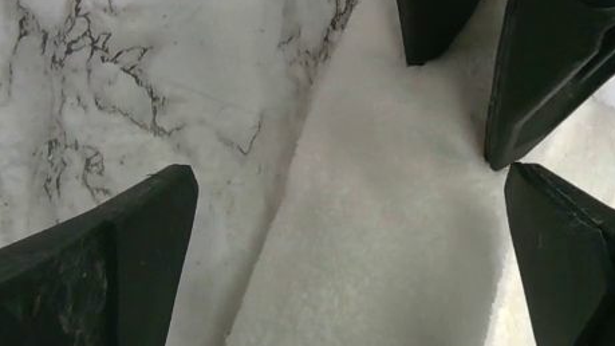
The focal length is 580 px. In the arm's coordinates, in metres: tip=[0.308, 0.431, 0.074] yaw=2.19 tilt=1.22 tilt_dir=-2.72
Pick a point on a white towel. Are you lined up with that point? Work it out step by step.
White towel: pixel (383, 327)
Spot straight below the gripper: (278, 200)
Error right in the picture ≈ 0.033 m
Error up in the picture ≈ -0.041 m
Picture right, in the arm's axes = (cos(yaw), sin(yaw)) = (cos(2.19), sin(2.19)) = (-0.580, 0.814)
Picture up, in the arm's axes = (-sin(yaw), cos(yaw)) = (-0.814, -0.580)
Move = error right * picture right + error up * picture up = 0.033 * (-0.580, 0.814) + (-0.041) * (-0.814, -0.580) = (0.014, 0.051) m
New position = tip + move = (0.308, 0.431) + (0.014, 0.051) = (0.322, 0.482) m
Length of the move = sqrt(0.014^2 + 0.051^2) = 0.053 m
Lined up (within 0.02 m)? 0.053 >= 0.02, so no
